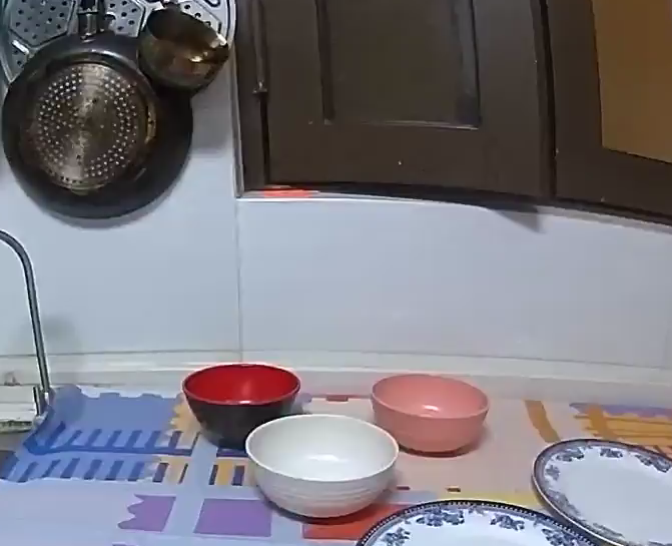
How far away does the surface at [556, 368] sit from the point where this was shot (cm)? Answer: 72.9 centimeters.
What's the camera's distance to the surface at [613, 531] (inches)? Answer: 17.6 inches.
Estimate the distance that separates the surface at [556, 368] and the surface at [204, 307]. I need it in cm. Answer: 43.2 centimeters.
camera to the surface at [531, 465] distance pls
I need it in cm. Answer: 57.4 centimeters.
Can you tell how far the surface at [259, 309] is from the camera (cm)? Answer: 69.7 centimeters.
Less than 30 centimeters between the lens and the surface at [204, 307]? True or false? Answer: False.
